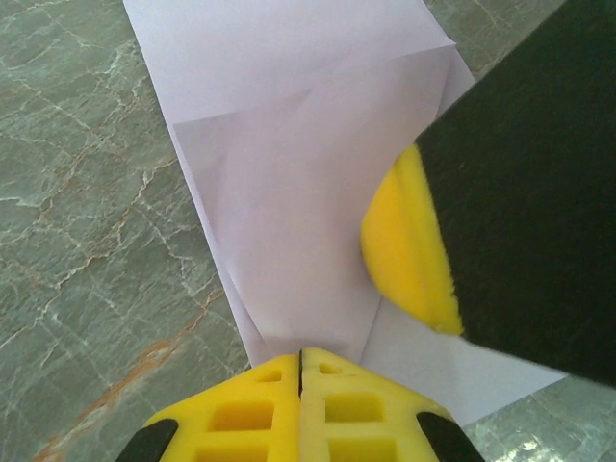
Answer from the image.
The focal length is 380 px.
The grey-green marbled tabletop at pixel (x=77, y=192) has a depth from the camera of 108 millimetres.
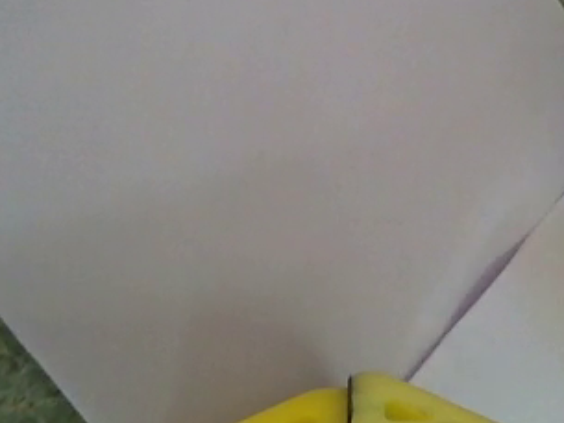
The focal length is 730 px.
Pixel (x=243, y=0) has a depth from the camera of 104 millimetres.
